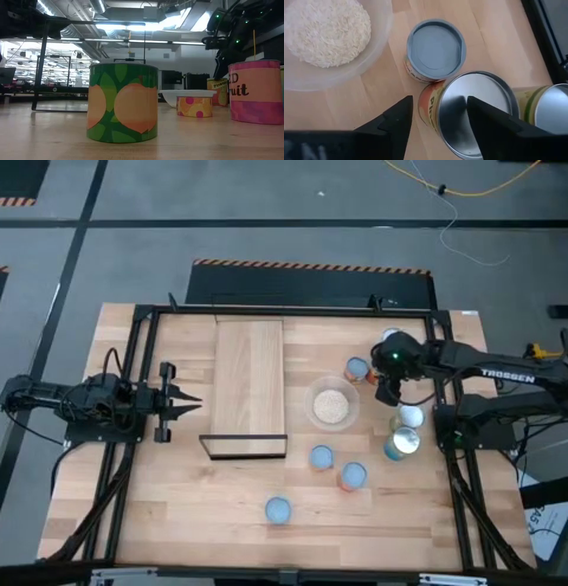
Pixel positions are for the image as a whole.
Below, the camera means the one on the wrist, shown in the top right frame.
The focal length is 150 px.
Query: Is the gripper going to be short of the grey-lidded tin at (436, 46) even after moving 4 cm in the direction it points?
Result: yes
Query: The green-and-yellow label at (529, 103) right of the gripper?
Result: yes
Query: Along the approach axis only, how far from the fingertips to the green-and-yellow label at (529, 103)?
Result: 1.6 cm
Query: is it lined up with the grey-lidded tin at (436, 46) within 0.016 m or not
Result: no
